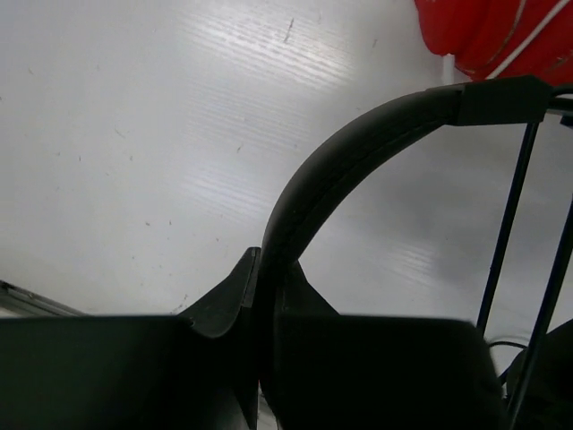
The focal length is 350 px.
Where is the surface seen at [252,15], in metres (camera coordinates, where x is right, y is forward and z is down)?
(-0.026, 0.264, -0.153)

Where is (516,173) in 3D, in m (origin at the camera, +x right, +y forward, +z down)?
(0.181, 0.274, -0.035)

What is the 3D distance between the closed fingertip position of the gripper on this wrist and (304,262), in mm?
198

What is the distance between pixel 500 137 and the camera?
0.872ft

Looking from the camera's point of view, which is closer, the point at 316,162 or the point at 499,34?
the point at 316,162

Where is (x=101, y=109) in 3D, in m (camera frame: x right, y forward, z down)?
(-0.169, 0.318, -0.099)

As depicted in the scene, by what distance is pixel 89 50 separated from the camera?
11.72 inches

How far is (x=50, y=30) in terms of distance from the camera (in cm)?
29.6

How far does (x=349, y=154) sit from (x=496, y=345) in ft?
1.12

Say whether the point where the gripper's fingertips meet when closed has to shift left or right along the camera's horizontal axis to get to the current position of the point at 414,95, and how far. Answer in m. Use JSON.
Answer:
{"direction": "right", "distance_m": 0.041}

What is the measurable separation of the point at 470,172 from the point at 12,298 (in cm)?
56.1

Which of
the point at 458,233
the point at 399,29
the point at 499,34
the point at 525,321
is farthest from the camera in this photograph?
the point at 525,321

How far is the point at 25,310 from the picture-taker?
1.494 ft

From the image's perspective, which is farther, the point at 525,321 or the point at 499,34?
the point at 525,321

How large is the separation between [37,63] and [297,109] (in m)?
0.24

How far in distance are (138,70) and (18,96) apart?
0.13 m

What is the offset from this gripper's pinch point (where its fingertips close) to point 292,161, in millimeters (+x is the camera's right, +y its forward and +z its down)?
(11, 155, -66)

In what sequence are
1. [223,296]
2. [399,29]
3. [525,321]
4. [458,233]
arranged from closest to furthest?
1. [223,296]
2. [399,29]
3. [458,233]
4. [525,321]

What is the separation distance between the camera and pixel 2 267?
42.9cm

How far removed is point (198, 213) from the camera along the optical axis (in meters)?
0.34

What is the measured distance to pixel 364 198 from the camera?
306 millimetres

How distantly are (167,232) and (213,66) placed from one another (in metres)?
0.17

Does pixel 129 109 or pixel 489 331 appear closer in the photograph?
pixel 129 109

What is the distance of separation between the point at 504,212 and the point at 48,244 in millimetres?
467

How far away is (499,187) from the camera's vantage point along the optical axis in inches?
11.06

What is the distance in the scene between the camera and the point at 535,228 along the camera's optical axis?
28.9 centimetres

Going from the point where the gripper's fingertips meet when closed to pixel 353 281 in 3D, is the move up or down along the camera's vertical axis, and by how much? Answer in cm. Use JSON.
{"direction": "down", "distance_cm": 4.5}
